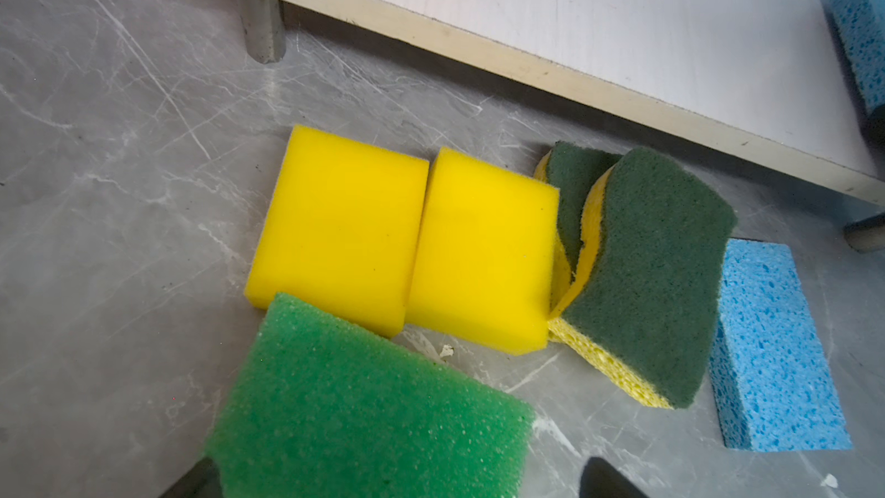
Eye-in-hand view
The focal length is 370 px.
Moving straight at a fixed speed, which of the blue sponge @ (772,386) or the green sponge @ (362,446) would take the camera fewer seconds to touch?
=> The green sponge
Would a camera move just long enough to touch the blue sponge @ (772,386) be too short to touch the green sponge @ (362,446)?
=> No
From the camera's view, to catch the green sponge @ (362,446) before it topples sideways into the blue sponge @ (772,386), put the support on its right or left side?
=> Right
Would it be wrong to say the gripper is to the left of the blue sponge @ (772,386) in the wrist camera image?
=> No
